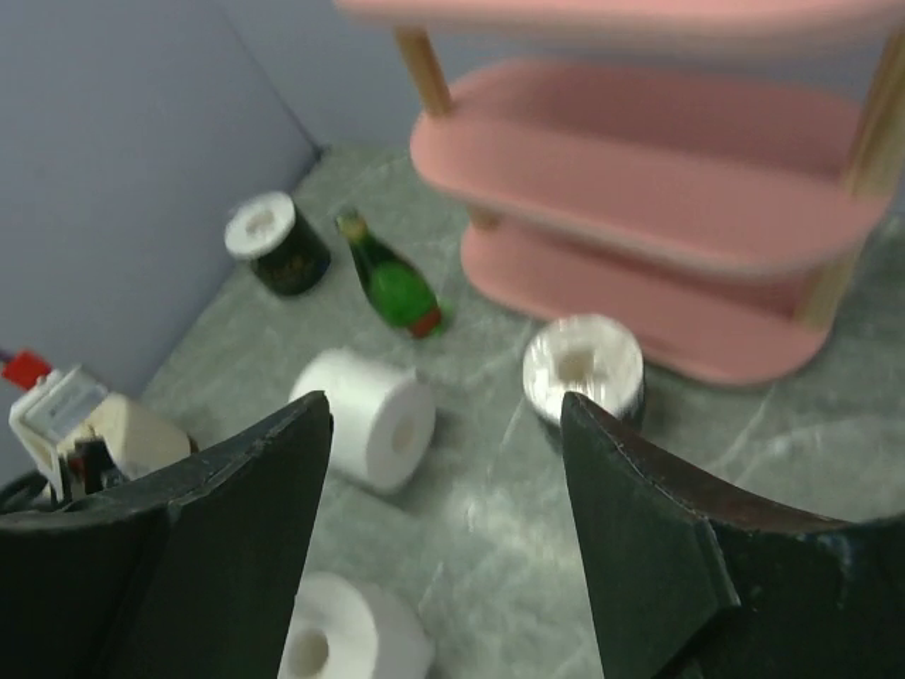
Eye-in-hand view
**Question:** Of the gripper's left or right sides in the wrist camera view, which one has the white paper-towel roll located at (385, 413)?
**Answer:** Left

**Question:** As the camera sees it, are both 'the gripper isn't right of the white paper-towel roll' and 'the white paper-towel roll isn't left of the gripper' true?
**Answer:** No

